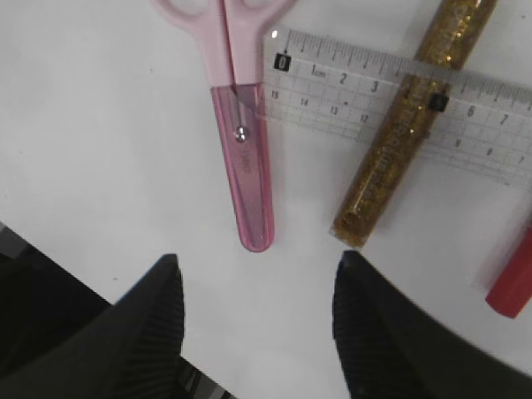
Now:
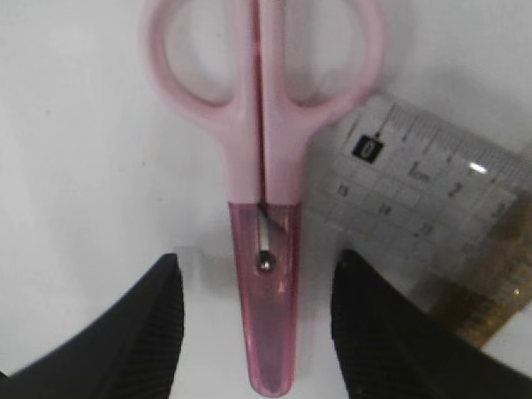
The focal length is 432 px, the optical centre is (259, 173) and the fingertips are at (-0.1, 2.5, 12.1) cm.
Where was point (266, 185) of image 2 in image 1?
[234, 70]
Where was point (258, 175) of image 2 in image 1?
[228, 62]
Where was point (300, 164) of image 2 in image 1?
[255, 49]
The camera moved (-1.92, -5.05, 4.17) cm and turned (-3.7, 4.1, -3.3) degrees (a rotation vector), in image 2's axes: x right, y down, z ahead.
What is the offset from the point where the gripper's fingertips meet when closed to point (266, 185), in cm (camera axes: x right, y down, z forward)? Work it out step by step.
In image 1: (234, 70)
Lens distortion: small
Corrected for the turn = (234, 70) rotated by (3.7, -4.1, 3.3) degrees = (209, 37)
Parallax in y = 37 − 185 = -148 px
Pixels from centre = 37 − 173 = -136 px
Depth = (focal length × move down − pixels from centre × move ahead) / parallax = (432 × (-5.05) − (-136) × 4.17) / (-148) = (-2181.6 − (-567.12)) / (-148) = -1614.48 / (-148) = 10.9 cm
Right of the camera = (x − centre x) × depth / focal length = (266 − 259) × 10.9 / 432 = 0.2 cm
Down from the camera = (y − centre y) × depth / focal length = (185 − 173) × 10.9 / 432 = 0.3 cm
From the fingertips = (right, down, depth) − fingertips = (0.2, 0.3, 10.9) − (-0.1, 2.5, 12.1) = (0.3, -2.2, -1.2) cm
Is that point where the fingertips would close? no
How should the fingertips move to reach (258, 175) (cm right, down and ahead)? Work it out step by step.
In image 1: (228, 62)
Lens distortion: small
Corrected for the turn = (228, 62) rotated by (3.7, -4.1, 3.3) degrees = (203, 28)
Parallax in y = 28 − 175 = -147 px
Pixels from centre = 28 − 173 = -145 px
Depth = (focal length × move down − pixels from centre × move ahead) / parallax = (432 × (-5.05) − (-145) × 4.17) / (-147) = (-2181.6 − (-604.65)) / (-147) = -1576.95 / (-147) = 10.7 cm
Right of the camera = (x − centre x) × depth / focal length = (258 − 259) × 10.7 / 432 = 0.0 cm
Down from the camera = (y − centre y) × depth / focal length = (175 − 173) × 10.7 / 432 = 0.0 cm
From the fingertips = (right, down, depth) − fingertips = (0.0, 0.0, 10.7) − (-0.1, 2.5, 12.1) = (0.1, -2.5, -1.4) cm
Is that point where the fingertips would close? no
